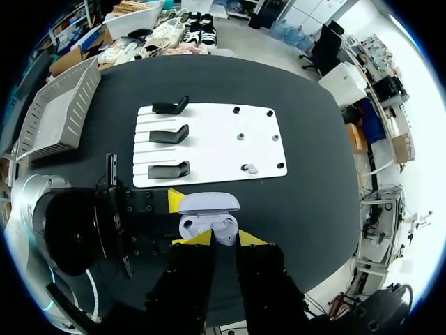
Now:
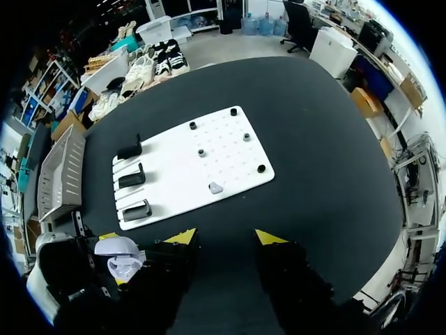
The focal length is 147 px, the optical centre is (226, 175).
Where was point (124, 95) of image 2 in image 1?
[147, 48]
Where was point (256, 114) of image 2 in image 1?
[283, 121]
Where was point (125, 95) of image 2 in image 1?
[148, 49]
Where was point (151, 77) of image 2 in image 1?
[177, 42]
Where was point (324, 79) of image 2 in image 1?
[334, 113]
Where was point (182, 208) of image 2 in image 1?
[213, 178]
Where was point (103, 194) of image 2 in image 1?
[112, 142]
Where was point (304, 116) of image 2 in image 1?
[314, 137]
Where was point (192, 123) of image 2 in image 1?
[237, 108]
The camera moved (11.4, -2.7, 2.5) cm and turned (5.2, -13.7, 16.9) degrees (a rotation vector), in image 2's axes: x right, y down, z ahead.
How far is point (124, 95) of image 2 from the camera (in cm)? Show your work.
Same point in image 1: (147, 48)
Lens distortion: too large to triangulate
Estimated depth ≈ 52.5 cm
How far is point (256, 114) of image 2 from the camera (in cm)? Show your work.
Same point in image 1: (283, 121)
Lens distortion: too large to triangulate
Estimated depth ≈ 27.2 cm
